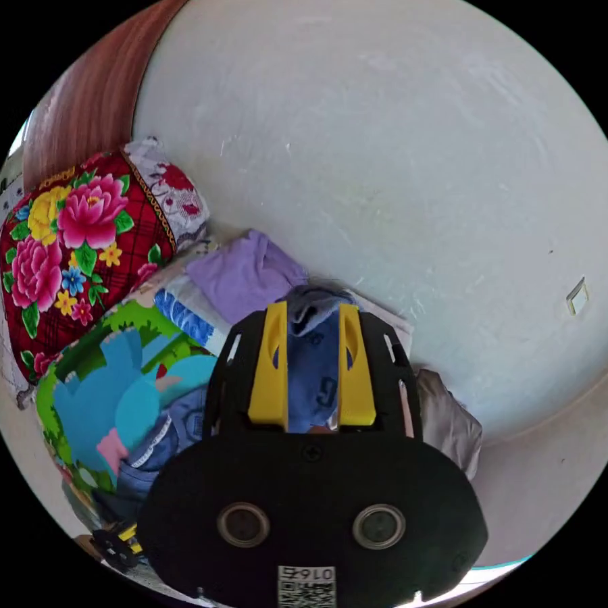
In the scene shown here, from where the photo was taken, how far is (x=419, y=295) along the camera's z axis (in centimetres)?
46.1

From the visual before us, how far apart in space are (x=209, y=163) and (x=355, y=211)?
19.59 inches

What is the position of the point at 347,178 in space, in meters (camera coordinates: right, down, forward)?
(0.098, -0.290, 0.376)

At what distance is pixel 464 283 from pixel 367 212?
306 mm

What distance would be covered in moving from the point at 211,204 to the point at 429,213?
2.177 ft

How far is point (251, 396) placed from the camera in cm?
6.5

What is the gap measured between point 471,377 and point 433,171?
2.309ft

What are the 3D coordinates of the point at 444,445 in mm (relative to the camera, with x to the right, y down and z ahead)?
(393, 399, 353)

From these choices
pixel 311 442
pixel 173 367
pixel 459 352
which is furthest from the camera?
pixel 459 352

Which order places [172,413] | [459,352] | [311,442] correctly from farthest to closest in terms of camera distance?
1. [459,352]
2. [172,413]
3. [311,442]

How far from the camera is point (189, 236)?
1.803 feet

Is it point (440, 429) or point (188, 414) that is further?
point (440, 429)

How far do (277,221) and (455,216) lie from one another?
45.9cm

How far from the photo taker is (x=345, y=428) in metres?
0.058

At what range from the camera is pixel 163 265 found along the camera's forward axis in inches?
19.33

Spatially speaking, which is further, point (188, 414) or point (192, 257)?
point (192, 257)

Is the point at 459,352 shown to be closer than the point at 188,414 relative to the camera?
No

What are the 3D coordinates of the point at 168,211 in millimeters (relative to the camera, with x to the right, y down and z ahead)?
(-406, -275, 447)

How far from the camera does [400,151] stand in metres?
0.290

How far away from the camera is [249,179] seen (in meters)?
0.472

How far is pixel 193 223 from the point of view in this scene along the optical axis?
53.9cm

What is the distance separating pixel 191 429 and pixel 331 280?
20.67 inches

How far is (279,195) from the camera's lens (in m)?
0.470
